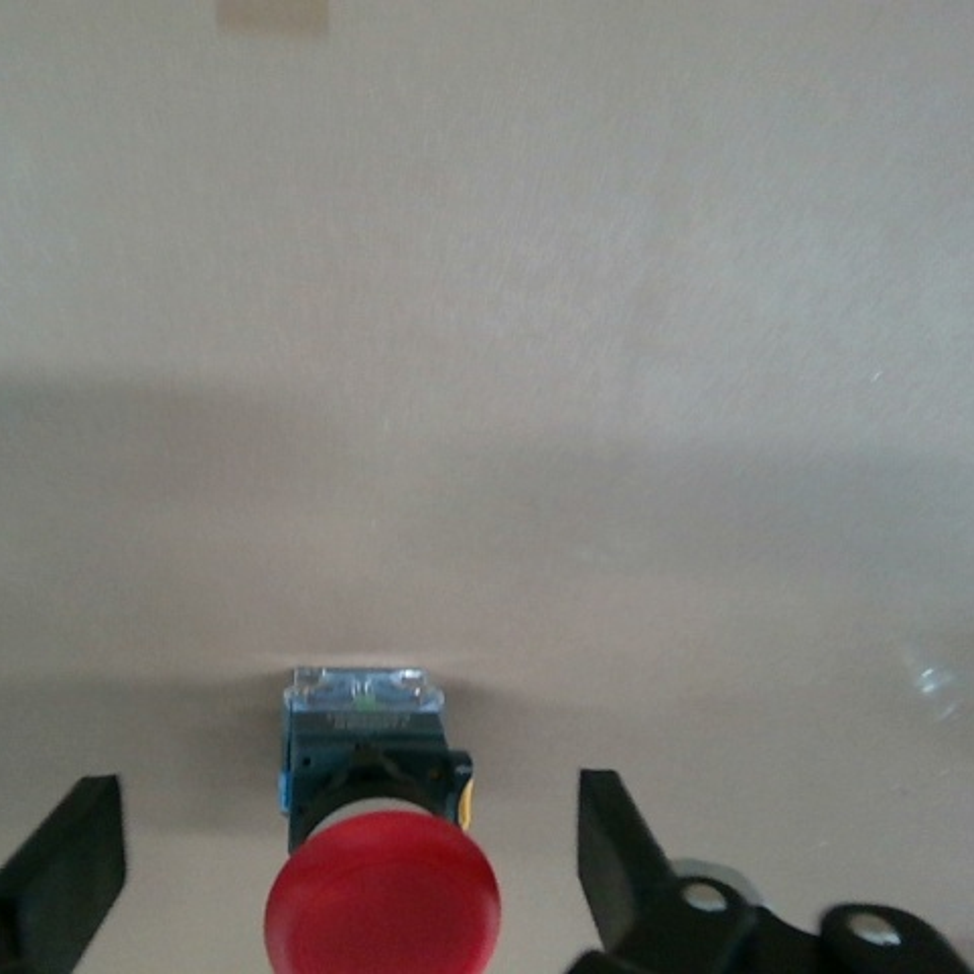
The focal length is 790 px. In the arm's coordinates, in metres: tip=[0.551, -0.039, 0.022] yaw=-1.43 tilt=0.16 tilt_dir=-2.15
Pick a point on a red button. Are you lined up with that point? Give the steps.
Red button: pixel (380, 901)
Where the gripper would land: (354, 793)
Error right in the picture ≈ 0.002 m
Error up in the picture ≈ 0.007 m, ignoring height (the point only appears below the landing spot because of the viewpoint)
Picture right, in the arm's axes = (cos(yaw), sin(yaw)) = (cos(-1.43), sin(-1.43)) = (0.140, -0.990)
Picture up, in the arm's axes = (-sin(yaw), cos(yaw)) = (0.990, 0.140)
Move = error right * picture right + error up * picture up = 0.002 * (0.140, -0.990) + 0.007 * (0.990, 0.140) = (0.007, -0.001) m
Target = tip + move = (0.551, -0.039) + (0.007, -0.001) = (0.558, -0.040) m
Distance to move = sqrt(0.007^2 + (-0.001)^2) = 0.007 m
Lined up (within 0.02 m)? 0.007 < 0.02, so yes
